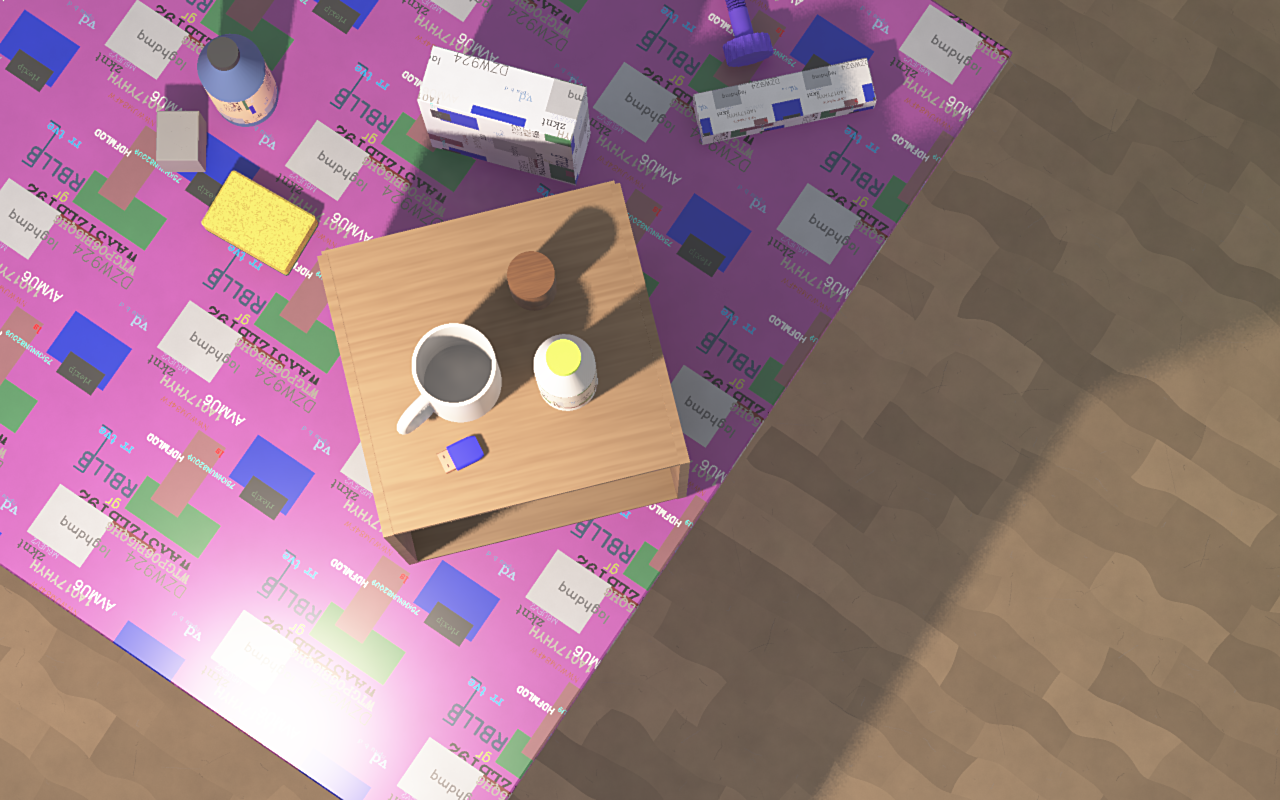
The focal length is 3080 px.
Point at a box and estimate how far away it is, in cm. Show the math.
Position in the image: (784, 101)
Endpoints: (697, 119), (871, 82)
Size in the image = sqrt((871 - 697)**2 + (119 - 82)**2) = 178 px
Physical size ~ 17.7 cm
Distance from the camera = focal length * physical size / size in the image = 3080 * 17.7 / 178 = 306.3 cm
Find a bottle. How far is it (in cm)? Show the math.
Position in the image: (565, 372)
Endpoints: (536, 378), (595, 366)
Size in the image = sqrt((595 - 536)**2 + (378 - 366)**2) = 60 px
Physical size ~ 5.2 cm
Distance from the camera = focal length * physical size / size in the image = 3080 * 5.2 / 60 = 266.9 cm
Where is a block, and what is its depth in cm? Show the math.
Position in the image: (181, 141)
Endpoints: (181, 111), (181, 171)
Size in the image = 171 - 111 = 60 px
Physical size ~ 5.9 cm
Distance from the camera = focal length * physical size / size in the image = 3080 * 5.9 / 60 = 302.9 cm
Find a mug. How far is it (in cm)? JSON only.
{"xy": [452, 377], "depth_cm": 275.7}
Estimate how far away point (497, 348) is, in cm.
276.4
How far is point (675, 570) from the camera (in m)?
3.770
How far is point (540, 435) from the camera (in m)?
2.753
